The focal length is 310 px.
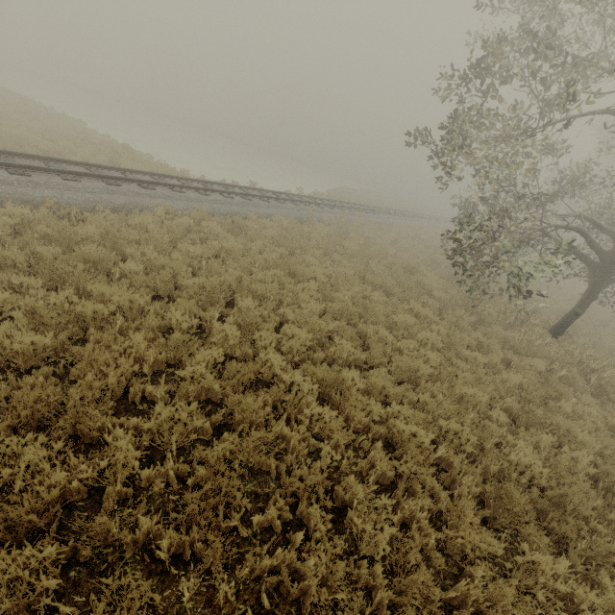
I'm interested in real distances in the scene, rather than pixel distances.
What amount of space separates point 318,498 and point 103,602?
2330 mm

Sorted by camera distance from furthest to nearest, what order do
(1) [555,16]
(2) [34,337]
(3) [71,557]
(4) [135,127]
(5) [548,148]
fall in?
(4) [135,127] > (5) [548,148] > (1) [555,16] > (2) [34,337] > (3) [71,557]

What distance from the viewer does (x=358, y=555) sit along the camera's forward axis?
3.55 m

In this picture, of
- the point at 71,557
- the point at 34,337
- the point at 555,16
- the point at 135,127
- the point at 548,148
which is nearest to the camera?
the point at 71,557

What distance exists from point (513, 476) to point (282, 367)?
4.15 meters

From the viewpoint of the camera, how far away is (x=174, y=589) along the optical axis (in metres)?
2.83

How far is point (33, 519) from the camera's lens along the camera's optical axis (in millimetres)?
2520

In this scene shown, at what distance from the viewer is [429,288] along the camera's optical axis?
1208 centimetres

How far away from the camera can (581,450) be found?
5914 millimetres

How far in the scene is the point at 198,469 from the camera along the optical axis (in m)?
3.69

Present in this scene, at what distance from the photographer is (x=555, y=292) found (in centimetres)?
2030

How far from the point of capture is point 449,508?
14.0ft

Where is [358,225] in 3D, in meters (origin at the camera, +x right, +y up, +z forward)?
(3.24, 5.18, 19.38)

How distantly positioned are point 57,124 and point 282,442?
24.3 meters

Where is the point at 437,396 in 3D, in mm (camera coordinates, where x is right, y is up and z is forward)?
(2587, -1766, 6109)

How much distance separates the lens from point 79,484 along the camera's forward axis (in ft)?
10.0

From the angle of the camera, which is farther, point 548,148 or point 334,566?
point 548,148

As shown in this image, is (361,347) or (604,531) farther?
(361,347)

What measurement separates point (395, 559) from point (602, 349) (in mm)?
13597

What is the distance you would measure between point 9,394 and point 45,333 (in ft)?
2.81

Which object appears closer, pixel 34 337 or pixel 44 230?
pixel 34 337
